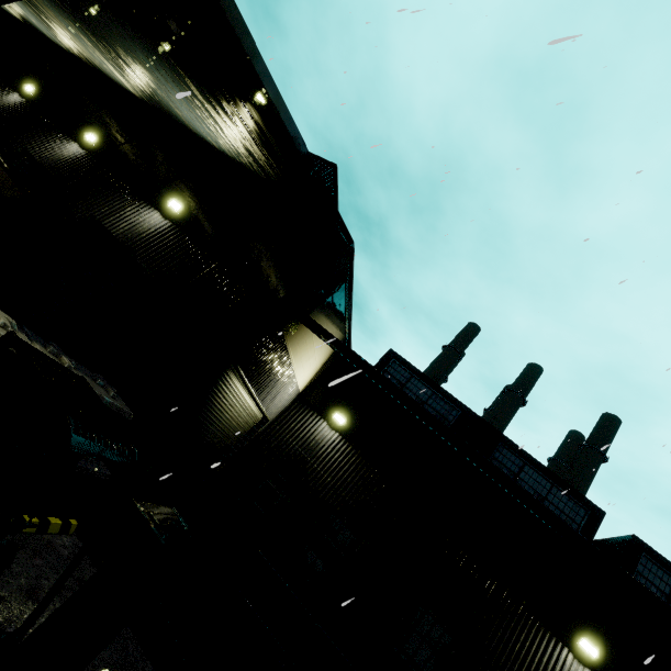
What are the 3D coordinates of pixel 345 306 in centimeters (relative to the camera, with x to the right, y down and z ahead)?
(36, -93, 1177)

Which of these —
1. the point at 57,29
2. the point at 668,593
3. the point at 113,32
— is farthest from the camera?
the point at 668,593

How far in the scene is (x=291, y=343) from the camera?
10443mm

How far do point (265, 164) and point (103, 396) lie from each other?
587cm

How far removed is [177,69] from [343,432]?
11.0 metres

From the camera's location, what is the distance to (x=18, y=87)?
14013mm

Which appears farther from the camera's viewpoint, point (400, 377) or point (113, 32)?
point (400, 377)

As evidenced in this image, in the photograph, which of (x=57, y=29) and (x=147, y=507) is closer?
(x=147, y=507)

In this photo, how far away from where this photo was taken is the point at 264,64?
4600 millimetres

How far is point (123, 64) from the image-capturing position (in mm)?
9124

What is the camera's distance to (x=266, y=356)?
9775 millimetres

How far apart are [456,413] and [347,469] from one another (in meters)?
6.68

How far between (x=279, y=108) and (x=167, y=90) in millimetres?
5103

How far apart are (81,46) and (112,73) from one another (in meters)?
1.06

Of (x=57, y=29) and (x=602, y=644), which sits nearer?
(x=602, y=644)

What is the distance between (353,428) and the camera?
505 inches

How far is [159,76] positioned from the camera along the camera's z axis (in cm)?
778

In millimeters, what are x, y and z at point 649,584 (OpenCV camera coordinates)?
(11527, 9159, 12825)

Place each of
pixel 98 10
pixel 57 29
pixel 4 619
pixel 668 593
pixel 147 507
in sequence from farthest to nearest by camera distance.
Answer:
pixel 668 593
pixel 57 29
pixel 98 10
pixel 4 619
pixel 147 507

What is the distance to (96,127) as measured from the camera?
12.4 metres

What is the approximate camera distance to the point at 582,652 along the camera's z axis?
957 centimetres

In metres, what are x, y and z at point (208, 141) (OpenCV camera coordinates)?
(-3.61, -5.52, 10.01)

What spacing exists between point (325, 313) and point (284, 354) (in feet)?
5.84
